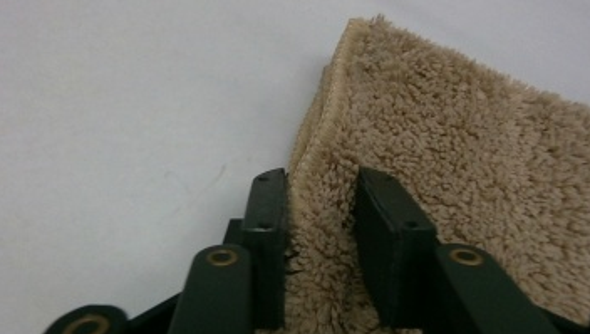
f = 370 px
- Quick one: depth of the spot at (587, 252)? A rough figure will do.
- 10 cm
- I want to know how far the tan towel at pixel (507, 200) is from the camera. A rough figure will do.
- 10 cm
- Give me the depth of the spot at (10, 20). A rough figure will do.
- 13 cm
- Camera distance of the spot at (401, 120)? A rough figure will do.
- 11 cm
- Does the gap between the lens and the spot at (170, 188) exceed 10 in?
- No
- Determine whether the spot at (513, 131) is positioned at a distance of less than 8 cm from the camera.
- No
